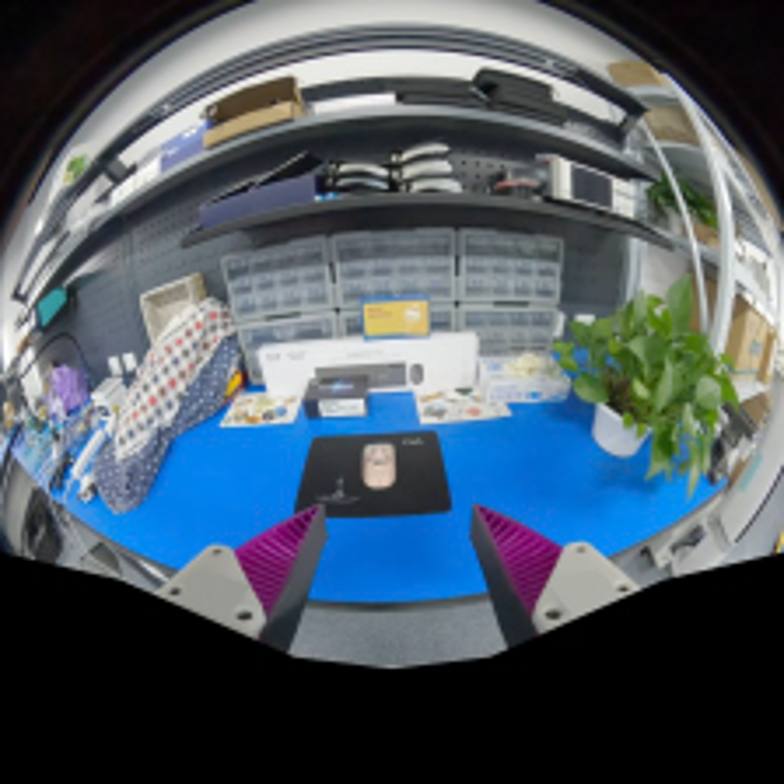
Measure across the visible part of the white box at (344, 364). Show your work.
True size ≈ 52.5 cm
Edges: (264, 368), (474, 360)
Apparent size = √((474 - 264)² + (368 - 360)²) = 210 px
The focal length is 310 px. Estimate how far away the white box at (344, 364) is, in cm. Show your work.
Distance = focal length · true size / apparent size = 310 · 52.5 / 210 = 77.5 cm
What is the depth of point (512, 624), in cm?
7.1
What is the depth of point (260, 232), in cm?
75.7
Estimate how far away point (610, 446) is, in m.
0.510
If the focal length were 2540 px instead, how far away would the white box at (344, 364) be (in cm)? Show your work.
Distance = focal length · true size / apparent size = 2540 · 52.5 / 210 = 635.0 cm
